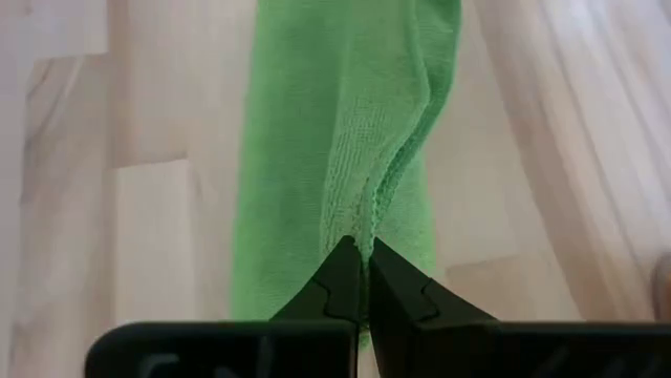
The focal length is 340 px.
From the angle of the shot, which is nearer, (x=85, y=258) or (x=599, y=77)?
(x=85, y=258)

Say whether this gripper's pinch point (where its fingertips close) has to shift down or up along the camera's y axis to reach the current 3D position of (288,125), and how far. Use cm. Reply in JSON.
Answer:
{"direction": "up", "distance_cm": 5.8}

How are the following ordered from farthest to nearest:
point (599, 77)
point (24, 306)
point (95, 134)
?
1. point (599, 77)
2. point (95, 134)
3. point (24, 306)

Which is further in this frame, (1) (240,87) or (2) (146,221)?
(1) (240,87)

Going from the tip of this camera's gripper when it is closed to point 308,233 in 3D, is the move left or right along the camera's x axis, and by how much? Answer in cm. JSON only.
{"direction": "left", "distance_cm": 2.5}

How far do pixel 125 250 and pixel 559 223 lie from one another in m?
0.25

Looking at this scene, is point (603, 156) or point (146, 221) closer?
point (146, 221)

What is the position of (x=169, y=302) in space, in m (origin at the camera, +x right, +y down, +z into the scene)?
(-0.088, 0.060, 0.180)

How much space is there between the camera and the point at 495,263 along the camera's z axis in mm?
197

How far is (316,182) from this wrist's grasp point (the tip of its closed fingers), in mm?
93

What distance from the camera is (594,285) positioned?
197mm

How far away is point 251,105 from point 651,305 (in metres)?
0.27

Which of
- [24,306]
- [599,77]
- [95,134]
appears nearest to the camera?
[24,306]

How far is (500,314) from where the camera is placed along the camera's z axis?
0.623 feet

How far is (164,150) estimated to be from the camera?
202 mm

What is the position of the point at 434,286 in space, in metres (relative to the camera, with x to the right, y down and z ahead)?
(0.021, 0.020, 0.072)

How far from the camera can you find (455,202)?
0.672 feet

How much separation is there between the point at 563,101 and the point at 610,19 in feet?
0.27

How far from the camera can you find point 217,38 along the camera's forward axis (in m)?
0.22

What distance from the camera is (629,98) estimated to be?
231 millimetres

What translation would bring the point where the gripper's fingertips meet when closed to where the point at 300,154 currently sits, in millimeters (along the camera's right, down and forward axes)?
(-31, -40, 92)

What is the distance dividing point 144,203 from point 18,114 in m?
0.10

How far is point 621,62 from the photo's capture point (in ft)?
0.78

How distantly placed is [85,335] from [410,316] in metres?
0.19

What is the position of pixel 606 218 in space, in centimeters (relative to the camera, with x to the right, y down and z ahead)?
(16.8, 1.7, 20.8)

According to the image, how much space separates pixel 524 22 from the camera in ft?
0.80

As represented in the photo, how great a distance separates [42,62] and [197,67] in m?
0.10
